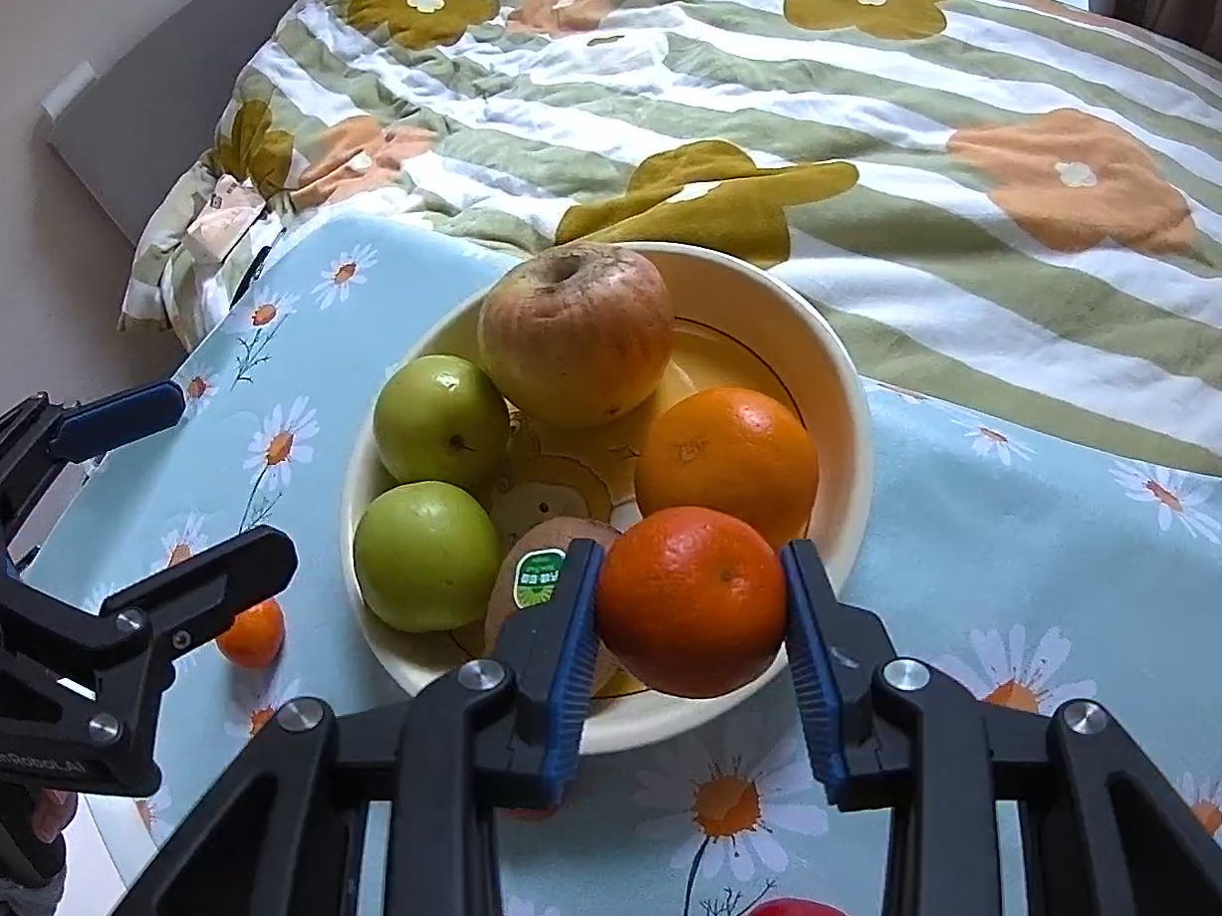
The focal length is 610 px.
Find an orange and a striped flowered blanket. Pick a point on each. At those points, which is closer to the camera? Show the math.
Orange: pixel (732, 451), depth: about 17.5 cm
Striped flowered blanket: pixel (1036, 209), depth: about 49.3 cm
Compare the depths: 17.5 < 49.3
Closer: orange
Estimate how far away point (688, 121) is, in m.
0.69
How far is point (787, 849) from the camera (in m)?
0.15
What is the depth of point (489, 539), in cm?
19.5
